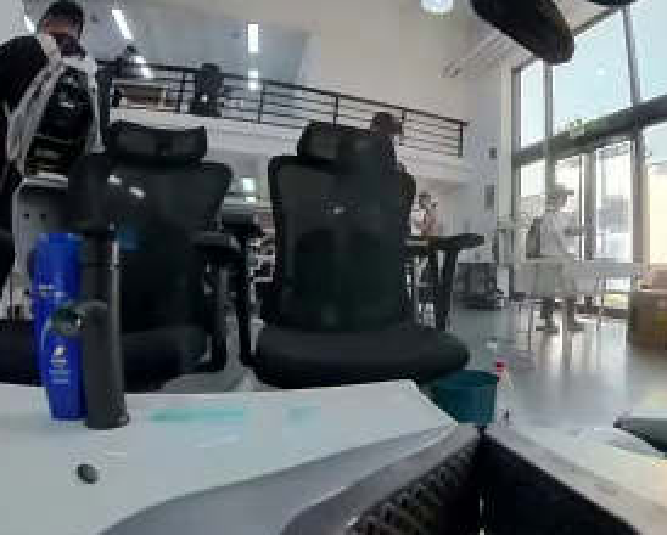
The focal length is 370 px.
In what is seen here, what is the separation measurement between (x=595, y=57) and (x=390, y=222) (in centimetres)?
514.2

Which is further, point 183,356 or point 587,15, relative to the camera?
point 587,15

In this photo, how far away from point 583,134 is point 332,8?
4906 mm

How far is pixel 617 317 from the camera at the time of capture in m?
3.63

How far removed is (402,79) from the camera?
6.41 meters

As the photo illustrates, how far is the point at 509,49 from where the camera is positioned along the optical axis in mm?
5298

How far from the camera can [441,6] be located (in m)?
4.91

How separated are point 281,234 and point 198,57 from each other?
7333 mm

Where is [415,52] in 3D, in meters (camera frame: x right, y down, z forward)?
(1.325, -4.152, 6.380)

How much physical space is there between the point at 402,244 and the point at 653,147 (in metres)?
4.12

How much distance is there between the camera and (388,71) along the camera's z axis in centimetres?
634.7

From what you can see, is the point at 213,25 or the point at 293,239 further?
the point at 213,25

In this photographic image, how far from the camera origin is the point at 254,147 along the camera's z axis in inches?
231.20

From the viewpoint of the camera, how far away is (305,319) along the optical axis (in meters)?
1.22

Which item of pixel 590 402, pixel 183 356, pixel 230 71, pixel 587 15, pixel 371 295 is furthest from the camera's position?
pixel 230 71

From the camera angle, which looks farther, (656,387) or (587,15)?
(587,15)

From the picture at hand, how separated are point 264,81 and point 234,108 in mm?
731

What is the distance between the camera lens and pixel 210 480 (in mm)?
296

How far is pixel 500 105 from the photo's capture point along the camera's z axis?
568.0 cm

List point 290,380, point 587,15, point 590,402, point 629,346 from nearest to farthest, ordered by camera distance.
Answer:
1. point 290,380
2. point 590,402
3. point 629,346
4. point 587,15

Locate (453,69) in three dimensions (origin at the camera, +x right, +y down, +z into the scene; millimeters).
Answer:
(2125, -3919, 6388)

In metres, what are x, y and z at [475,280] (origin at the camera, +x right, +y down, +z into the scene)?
(2.383, 0.247, 5.968)

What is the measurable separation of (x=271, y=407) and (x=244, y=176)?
22.255 feet
